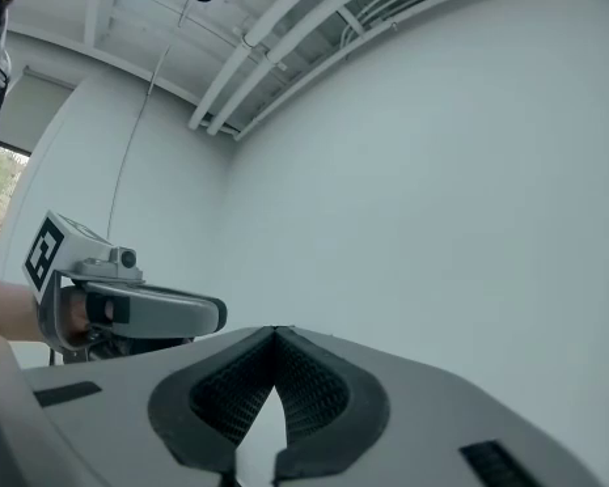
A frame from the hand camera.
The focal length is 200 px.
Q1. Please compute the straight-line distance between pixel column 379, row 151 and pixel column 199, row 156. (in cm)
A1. 148.8 cm

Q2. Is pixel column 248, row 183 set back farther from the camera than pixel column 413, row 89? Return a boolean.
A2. true

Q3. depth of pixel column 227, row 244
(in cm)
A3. 132.8 cm

